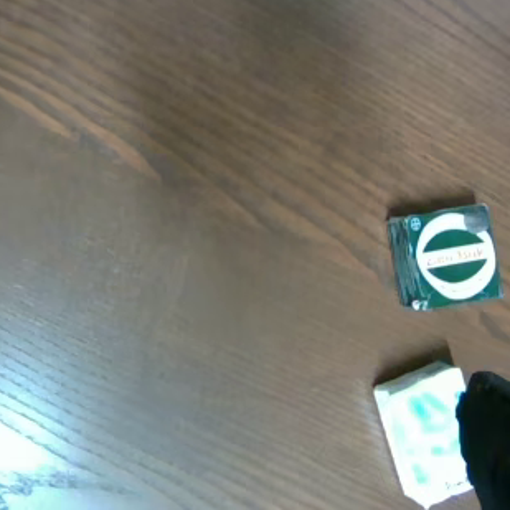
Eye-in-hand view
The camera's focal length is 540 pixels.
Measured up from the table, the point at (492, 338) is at 0 millimeters.
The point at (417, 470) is 26 millimeters above the table.
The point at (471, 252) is 26 millimeters above the table.
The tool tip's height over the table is 248 millimeters.
